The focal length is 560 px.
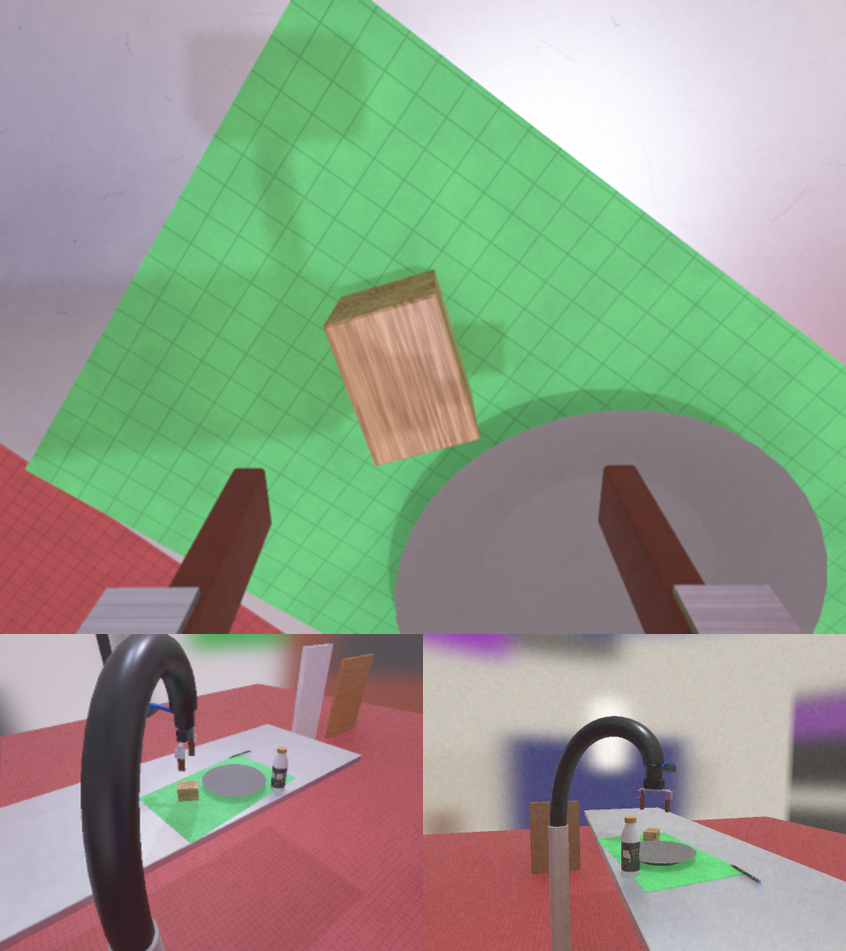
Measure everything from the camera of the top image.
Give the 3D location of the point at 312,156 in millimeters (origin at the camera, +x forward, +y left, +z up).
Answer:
(256, 50, 73)

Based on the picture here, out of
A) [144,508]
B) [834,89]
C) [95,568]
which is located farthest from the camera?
[95,568]

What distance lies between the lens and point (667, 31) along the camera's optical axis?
0.240 meters

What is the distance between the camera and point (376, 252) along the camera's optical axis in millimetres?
269

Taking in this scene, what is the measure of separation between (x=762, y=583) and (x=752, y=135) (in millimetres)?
234

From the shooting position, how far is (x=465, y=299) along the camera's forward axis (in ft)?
0.902

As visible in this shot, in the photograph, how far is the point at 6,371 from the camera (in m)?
0.290

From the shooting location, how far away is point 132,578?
4.468 feet

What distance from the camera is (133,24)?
0.795 ft

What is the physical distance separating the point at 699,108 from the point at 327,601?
0.323 metres

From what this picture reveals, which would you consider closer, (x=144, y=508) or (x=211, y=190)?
(x=211, y=190)

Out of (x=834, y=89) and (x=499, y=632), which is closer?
(x=834, y=89)

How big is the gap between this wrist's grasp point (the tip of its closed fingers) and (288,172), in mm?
164

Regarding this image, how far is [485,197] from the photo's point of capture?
26.1 cm

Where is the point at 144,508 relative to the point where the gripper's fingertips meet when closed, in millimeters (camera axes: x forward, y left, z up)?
(146, 157, -53)

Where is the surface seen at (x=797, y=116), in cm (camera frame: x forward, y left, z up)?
(24.9, -16.6, 8.9)

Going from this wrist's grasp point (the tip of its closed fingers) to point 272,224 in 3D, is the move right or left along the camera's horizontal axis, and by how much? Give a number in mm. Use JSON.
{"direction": "left", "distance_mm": 74}

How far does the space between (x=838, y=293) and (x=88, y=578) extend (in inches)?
63.74

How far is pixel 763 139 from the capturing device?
0.252 metres

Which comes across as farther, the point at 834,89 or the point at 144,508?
the point at 144,508

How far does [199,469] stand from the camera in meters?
0.304

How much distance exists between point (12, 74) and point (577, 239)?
264mm

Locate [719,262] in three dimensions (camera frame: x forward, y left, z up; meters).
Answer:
(0.269, -0.141, 0.026)

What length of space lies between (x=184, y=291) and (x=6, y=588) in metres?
1.574

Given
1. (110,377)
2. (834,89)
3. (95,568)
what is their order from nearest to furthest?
1. (834,89)
2. (110,377)
3. (95,568)

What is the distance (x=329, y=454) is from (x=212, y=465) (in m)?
0.063

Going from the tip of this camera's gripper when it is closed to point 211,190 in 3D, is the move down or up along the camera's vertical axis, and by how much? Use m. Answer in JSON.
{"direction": "up", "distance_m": 0.111}
